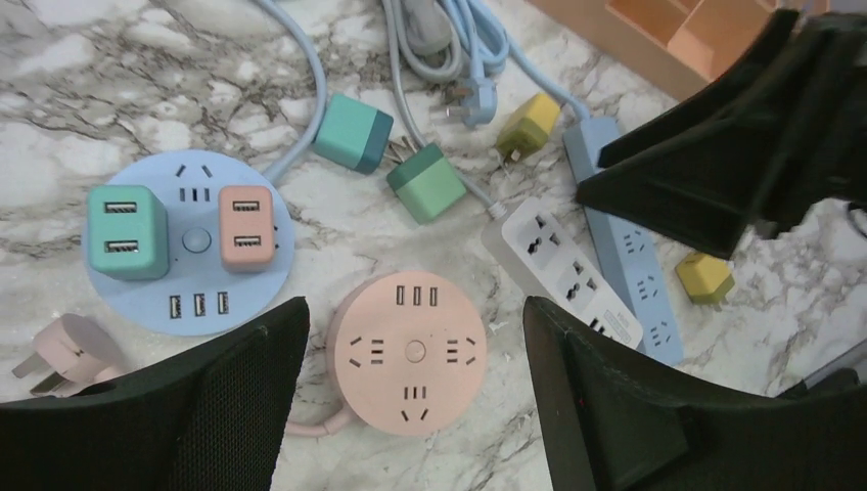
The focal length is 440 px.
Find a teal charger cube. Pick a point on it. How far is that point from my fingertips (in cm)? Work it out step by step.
Where the fingertips would meet: pixel (415, 306), depth ≈ 14.9 cm
Teal charger cube: pixel (125, 230), depth ≈ 20.1 cm
Ahead = object depth - fingertip depth = 20.1 - 14.9 = 5.2 cm
Right of the fingertips ≈ -13.5 cm
Down from the fingertips ≈ -2.8 cm
Total distance = sqrt(ahead^2 + right^2 + down^2) = sqrt(5.2^2 + (-13.5)^2 + (-2.8)^2) = 14.7 cm
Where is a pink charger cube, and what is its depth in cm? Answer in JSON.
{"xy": [245, 225], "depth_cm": 22.1}
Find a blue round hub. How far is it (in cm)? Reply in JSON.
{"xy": [199, 304], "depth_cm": 24.7}
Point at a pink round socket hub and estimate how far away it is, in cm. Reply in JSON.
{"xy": [409, 353], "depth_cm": 29.3}
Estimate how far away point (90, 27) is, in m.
0.27
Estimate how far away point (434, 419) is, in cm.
29.3
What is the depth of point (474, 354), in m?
0.31
